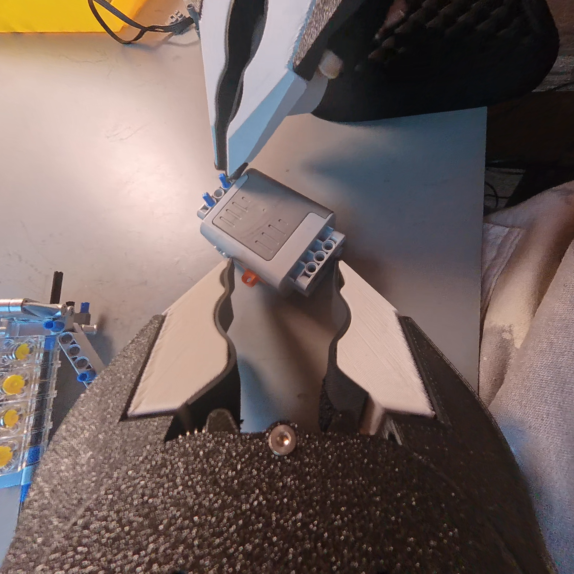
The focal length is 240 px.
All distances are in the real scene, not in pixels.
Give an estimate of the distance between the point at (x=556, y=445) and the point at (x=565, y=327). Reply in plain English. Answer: From the point at (x=556, y=445) to the point at (x=565, y=327) it is 0.051 m.
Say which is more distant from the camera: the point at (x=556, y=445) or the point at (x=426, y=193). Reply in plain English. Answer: From the camera's viewpoint, the farther of the point at (x=556, y=445) and the point at (x=426, y=193) is the point at (x=426, y=193).
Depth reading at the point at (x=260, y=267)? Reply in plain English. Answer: Measured from the camera, the point at (x=260, y=267) is 0.134 m away.
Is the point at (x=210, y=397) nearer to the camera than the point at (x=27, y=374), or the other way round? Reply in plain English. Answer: In the depth comparison of the point at (x=27, y=374) and the point at (x=210, y=397), the closer one is the point at (x=210, y=397).
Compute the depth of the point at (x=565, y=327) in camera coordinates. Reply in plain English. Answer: The z-distance from the camera to the point at (x=565, y=327) is 0.109 m.
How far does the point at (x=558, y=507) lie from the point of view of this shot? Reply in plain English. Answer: The point at (x=558, y=507) is at a depth of 0.100 m.
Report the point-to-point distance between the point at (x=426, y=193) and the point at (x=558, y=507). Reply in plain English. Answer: The point at (x=426, y=193) and the point at (x=558, y=507) sit about 0.169 m from each other.
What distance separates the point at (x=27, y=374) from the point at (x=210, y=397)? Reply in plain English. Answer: As the crow flies, the point at (x=27, y=374) to the point at (x=210, y=397) is 0.130 m.
